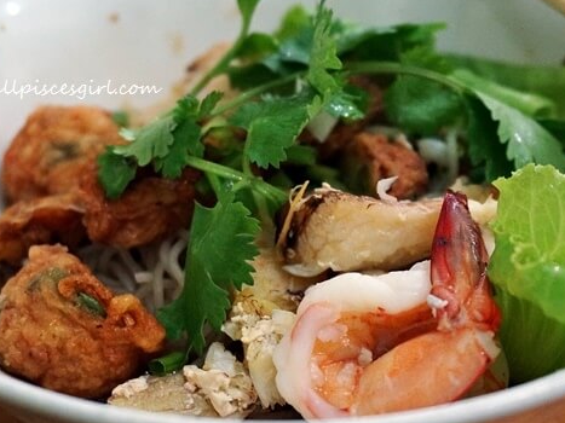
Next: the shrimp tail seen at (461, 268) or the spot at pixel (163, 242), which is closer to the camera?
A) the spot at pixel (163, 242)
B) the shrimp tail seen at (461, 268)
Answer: B) the shrimp tail seen at (461, 268)
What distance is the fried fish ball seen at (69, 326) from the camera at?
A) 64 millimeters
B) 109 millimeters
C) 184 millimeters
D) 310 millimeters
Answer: D) 310 millimeters
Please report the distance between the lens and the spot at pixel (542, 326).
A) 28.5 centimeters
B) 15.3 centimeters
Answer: A) 28.5 centimeters
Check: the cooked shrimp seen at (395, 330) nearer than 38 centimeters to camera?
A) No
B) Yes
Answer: B) Yes
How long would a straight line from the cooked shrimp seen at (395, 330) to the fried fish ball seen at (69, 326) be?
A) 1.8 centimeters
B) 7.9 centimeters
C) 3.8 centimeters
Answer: B) 7.9 centimeters
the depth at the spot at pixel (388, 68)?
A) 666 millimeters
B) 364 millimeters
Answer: B) 364 millimeters
